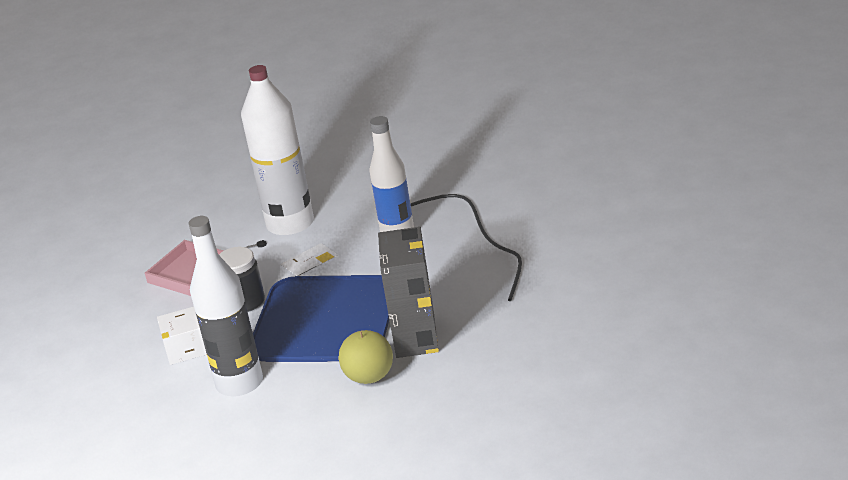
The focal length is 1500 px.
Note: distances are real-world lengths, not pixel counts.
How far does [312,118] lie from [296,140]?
16.48 inches

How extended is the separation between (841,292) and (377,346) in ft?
2.393

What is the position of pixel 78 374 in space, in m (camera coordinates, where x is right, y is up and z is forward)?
(-0.557, -0.217, 2.424)

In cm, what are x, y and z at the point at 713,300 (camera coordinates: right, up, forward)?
(45.6, -9.5, 237.1)

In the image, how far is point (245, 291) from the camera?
97.53 inches

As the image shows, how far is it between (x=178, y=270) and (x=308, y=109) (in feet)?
1.874

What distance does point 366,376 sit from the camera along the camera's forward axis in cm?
227.2

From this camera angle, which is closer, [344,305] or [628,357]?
[628,357]

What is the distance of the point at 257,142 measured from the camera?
2.584m

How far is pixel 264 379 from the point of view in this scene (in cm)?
235.2

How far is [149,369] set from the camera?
2411 millimetres

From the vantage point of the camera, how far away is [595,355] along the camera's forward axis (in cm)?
229.6

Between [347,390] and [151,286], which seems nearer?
[347,390]

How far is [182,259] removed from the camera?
2.658 m

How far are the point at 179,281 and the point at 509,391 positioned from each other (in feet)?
2.130

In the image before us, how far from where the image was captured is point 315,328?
244.0 centimetres

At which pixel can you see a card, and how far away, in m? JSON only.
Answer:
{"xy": [309, 259], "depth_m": 2.611}

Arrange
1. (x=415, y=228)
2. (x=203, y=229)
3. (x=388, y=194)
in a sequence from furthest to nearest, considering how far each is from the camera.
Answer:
(x=388, y=194)
(x=415, y=228)
(x=203, y=229)

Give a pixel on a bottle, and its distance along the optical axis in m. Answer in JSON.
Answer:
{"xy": [276, 156], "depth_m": 2.596}
